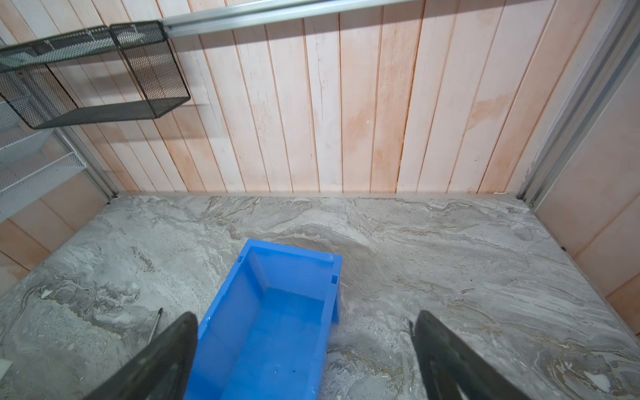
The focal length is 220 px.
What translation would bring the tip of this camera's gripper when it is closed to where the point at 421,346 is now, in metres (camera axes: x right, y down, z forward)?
(0.048, 0.007, -0.004)

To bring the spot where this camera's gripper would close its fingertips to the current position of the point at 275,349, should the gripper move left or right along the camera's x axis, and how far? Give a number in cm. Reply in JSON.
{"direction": "left", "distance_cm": 4.4}

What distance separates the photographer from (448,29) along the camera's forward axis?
1.244 ft

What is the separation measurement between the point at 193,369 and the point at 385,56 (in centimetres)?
53.7

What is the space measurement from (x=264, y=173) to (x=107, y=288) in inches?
16.00

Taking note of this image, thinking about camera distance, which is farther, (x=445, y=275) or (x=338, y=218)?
(x=338, y=218)

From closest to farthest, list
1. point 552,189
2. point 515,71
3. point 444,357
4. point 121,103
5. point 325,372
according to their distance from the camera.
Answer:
point 444,357, point 325,372, point 515,71, point 552,189, point 121,103

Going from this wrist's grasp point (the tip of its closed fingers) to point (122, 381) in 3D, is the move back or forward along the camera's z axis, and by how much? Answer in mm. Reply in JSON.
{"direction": "back", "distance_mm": 36}

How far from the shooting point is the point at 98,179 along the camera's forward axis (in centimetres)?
69.9

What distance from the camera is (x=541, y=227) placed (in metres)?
0.428

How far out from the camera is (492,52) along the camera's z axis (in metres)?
0.385

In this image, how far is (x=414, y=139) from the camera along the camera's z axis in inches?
19.48

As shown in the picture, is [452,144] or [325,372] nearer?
[325,372]

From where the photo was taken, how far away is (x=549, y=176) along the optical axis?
448 millimetres

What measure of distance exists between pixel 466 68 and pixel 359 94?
0.190 metres

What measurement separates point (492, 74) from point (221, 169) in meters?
0.637

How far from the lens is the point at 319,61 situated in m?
0.445

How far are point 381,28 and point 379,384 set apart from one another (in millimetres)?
520

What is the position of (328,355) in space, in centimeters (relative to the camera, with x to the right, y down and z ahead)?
(3.3, 21.6, 32.3)

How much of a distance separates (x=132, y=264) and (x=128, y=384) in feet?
1.852

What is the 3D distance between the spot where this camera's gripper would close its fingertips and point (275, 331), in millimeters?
303

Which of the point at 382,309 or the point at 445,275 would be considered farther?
the point at 445,275

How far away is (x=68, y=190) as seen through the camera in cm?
63.7

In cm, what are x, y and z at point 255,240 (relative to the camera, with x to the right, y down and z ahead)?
(-7.9, 6.6, 35.1)

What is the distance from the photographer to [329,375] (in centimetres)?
30.6

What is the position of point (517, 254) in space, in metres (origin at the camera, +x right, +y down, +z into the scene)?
(0.373, 0.098, 0.394)

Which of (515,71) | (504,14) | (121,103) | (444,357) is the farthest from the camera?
(121,103)
